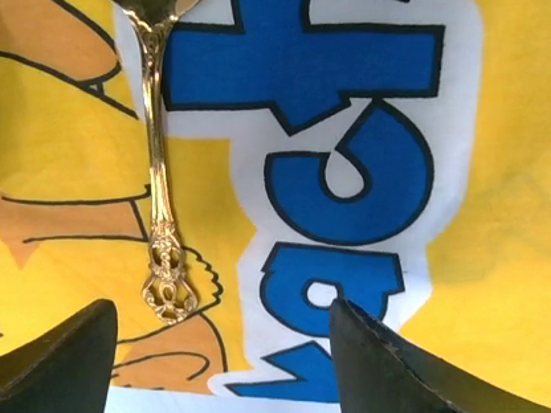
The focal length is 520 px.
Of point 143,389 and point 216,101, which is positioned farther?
point 143,389

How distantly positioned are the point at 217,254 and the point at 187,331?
47 mm

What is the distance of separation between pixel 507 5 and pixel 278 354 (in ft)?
0.45

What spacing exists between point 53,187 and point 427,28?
114 mm

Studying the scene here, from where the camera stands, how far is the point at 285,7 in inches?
4.51

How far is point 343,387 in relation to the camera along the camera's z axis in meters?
0.13

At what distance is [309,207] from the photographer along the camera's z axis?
5.87 inches

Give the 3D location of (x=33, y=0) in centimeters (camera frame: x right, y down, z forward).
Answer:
(-5.7, -4.9, 12.1)

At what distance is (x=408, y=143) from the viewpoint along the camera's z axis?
0.13m

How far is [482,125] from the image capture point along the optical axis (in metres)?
0.13

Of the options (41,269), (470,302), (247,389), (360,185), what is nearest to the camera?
(360,185)

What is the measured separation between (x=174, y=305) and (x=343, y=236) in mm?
70

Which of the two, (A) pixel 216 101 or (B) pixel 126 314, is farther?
(B) pixel 126 314

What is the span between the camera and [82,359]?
0.11 metres

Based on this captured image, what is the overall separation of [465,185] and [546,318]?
0.192ft

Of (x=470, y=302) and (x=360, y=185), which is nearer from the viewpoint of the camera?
(x=360, y=185)

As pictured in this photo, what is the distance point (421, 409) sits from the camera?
0.08m

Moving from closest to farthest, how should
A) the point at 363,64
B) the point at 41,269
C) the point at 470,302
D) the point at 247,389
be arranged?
the point at 363,64, the point at 470,302, the point at 41,269, the point at 247,389

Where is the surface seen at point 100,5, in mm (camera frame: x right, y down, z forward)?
(-41, -47, 120)

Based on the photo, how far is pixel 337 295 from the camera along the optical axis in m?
0.17

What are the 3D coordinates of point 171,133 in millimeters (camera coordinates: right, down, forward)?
(-28, -20, 139)

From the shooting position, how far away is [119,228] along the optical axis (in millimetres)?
165
